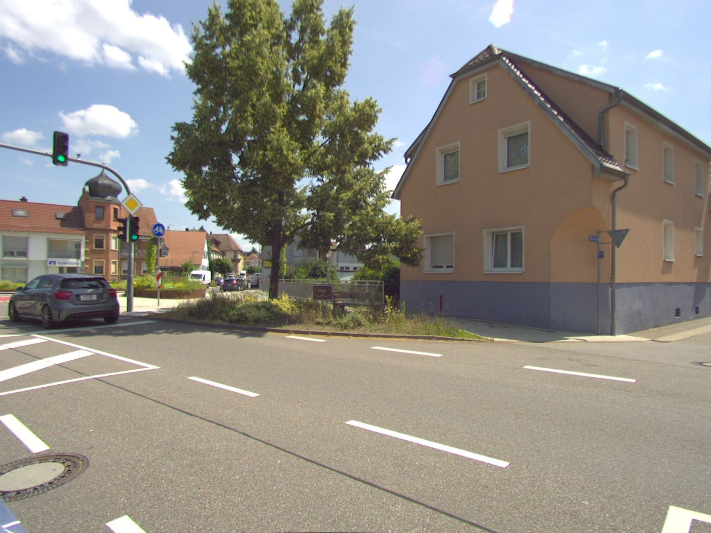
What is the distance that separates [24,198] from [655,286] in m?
58.9

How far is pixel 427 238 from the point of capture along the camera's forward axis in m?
17.6

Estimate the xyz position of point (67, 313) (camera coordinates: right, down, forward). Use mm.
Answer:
(-6993, 1115, 10350)

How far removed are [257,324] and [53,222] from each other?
46.6m

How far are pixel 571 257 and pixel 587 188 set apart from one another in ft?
6.58

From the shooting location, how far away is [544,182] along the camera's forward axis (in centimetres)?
1400

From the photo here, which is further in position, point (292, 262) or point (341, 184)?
point (292, 262)

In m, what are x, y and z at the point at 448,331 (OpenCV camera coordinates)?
(2.34, 1.61, 11.44)

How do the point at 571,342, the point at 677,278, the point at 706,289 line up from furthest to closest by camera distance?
the point at 706,289 > the point at 677,278 > the point at 571,342

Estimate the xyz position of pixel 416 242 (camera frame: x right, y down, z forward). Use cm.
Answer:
(185, -72, 1385)

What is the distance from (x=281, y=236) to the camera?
50.2ft

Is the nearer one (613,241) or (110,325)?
(110,325)

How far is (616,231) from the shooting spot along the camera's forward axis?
13118 millimetres

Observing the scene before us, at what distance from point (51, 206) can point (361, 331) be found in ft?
172

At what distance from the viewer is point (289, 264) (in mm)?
59429

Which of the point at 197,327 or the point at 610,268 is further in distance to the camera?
the point at 610,268

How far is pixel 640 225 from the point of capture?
15.1 m

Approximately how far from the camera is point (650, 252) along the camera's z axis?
1568 cm

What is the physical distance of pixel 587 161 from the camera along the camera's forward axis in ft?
42.8

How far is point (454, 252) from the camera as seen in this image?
1650 centimetres

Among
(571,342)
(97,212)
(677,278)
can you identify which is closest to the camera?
(571,342)

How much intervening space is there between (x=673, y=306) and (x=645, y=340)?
531cm

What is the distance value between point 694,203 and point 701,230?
1.61 m
